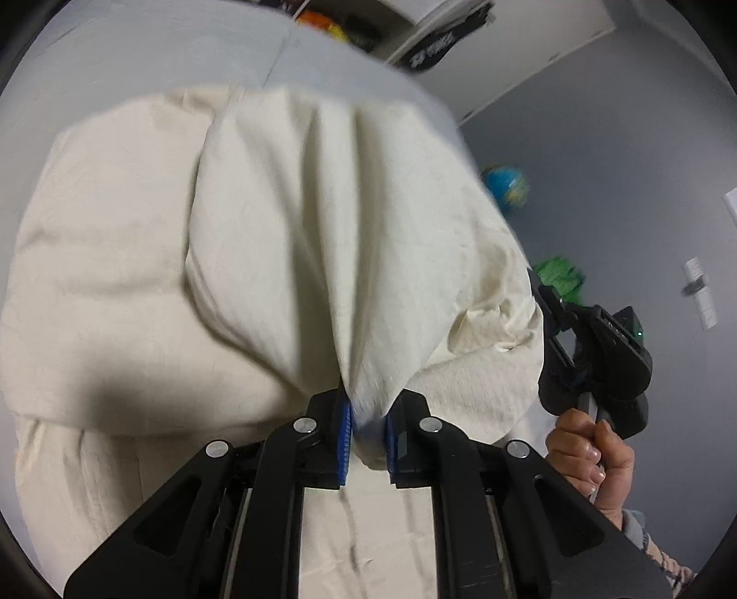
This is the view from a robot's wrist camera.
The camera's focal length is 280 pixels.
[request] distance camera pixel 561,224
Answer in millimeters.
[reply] 1325mm
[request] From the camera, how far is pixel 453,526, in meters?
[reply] 0.042m
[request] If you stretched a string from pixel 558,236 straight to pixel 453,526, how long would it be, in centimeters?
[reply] 174.2cm
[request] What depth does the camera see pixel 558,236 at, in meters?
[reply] 1.338m
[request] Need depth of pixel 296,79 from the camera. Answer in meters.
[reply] 0.383m
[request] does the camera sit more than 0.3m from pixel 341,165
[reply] no
